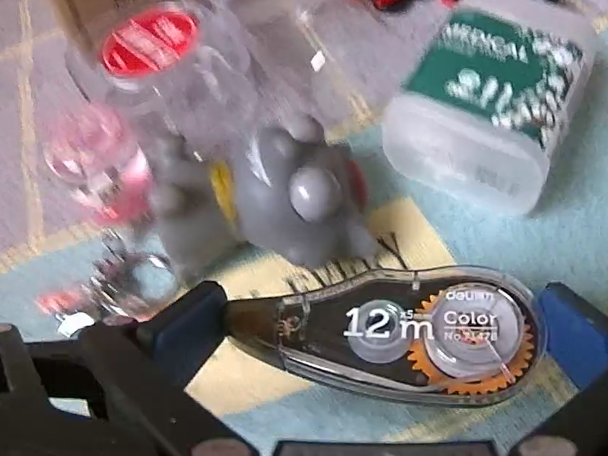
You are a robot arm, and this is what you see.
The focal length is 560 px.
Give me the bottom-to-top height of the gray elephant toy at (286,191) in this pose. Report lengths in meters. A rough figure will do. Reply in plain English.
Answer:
The gray elephant toy at (286,191) stands 0.04 meters high.
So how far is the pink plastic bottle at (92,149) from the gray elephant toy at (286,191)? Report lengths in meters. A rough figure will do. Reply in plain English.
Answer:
Straight-line distance, the pink plastic bottle at (92,149) to the gray elephant toy at (286,191): 0.07 meters.
